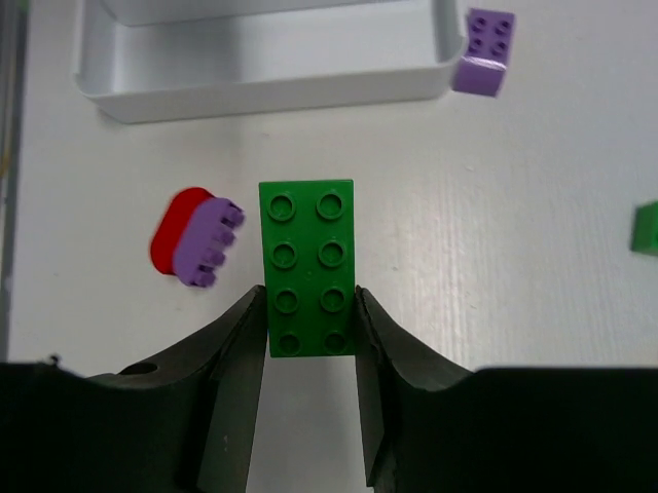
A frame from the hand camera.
In this photo, the way the green lego located at (306, 216) must go, left or right, to reach the purple lego located at (207, 236) is left.
the depth move for the green lego located at (306, 216) to reach the purple lego located at (207, 236), relative to the camera, is farther
